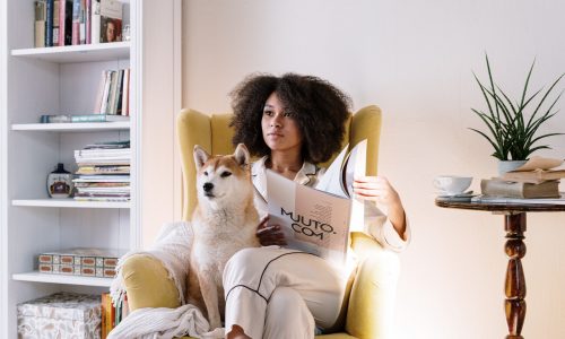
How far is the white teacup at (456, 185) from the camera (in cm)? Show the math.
Edges: (434, 181), (471, 183)
Physical size ≈ 11.0 cm
Apparent size = √((471 − 434)² + (183 − 181)²) = 37 px
Focal length ≈ 680 px
Depth = focal length × physical size / apparent size = 680 × 11.0 / 37 = 202.2 cm
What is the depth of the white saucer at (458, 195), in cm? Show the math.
Edges: (437, 196), (473, 193)
Physical size ≈ 10.7 cm
Apparent size = √((473 − 437)² + (196 − 193)²) = 36 px
Depth = focal length × physical size / apparent size = 680 × 10.7 / 36 = 202.1 cm
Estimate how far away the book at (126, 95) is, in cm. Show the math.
Edges: (126, 68), (125, 116)
Physical size ≈ 18.7 cm
Apparent size = √((126 − 125)² + (116 − 68)²) = 48 px
Depth = focal length × physical size / apparent size = 680 × 18.7 / 48 = 264.9 cm
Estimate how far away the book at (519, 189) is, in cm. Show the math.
Edges: (480, 187), (559, 190)
Physical size ≈ 22.3 cm
Apparent size = √((559 − 480)² + (190 − 187)²) = 79 px
Depth = focal length × physical size / apparent size = 680 × 22.3 / 79 = 191.9 cm
